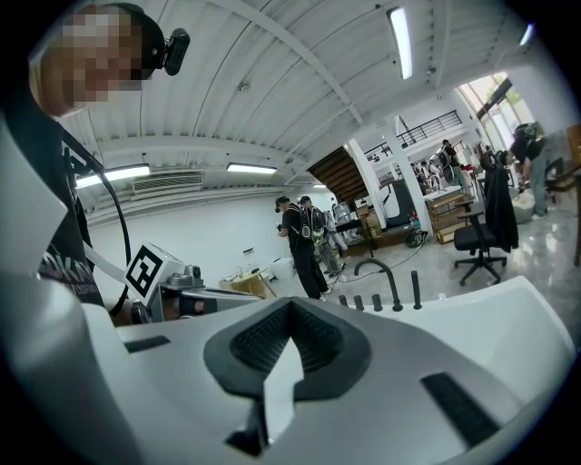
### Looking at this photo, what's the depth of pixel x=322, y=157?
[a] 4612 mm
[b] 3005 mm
b

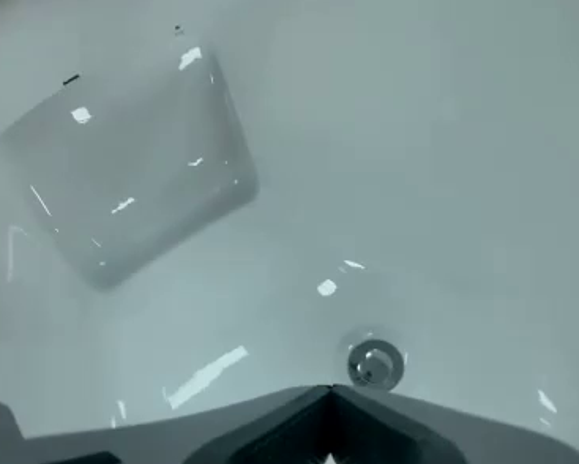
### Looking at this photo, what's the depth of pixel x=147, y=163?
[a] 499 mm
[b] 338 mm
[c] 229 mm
a

